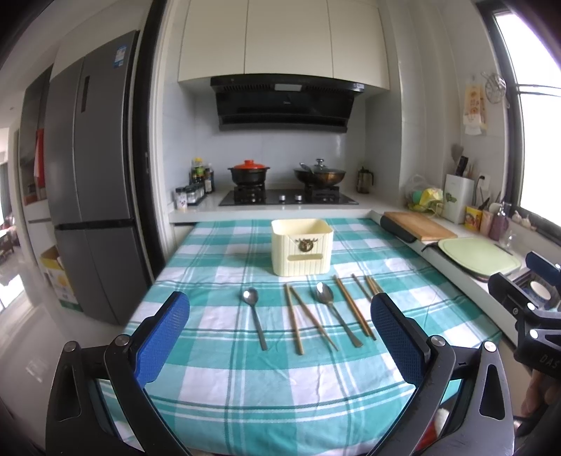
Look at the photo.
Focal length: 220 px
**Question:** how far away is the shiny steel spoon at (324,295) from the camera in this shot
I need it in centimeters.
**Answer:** Relative to the camera, the shiny steel spoon at (324,295) sits at a depth of 49.0 centimeters.

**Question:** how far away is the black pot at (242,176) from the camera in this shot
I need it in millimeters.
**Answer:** The black pot at (242,176) lies at roughly 1189 millimeters from the camera.

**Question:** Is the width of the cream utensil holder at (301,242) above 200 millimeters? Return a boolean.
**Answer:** False

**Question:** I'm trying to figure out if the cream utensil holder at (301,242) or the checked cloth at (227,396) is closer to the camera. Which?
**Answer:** For the cream utensil holder at (301,242) versus the checked cloth at (227,396), closer to the camera is the checked cloth.

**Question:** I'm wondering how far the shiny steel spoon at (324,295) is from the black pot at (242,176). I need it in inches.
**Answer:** The direct distance between the black pot at (242,176) and the shiny steel spoon at (324,295) works out to 35.2 inches.

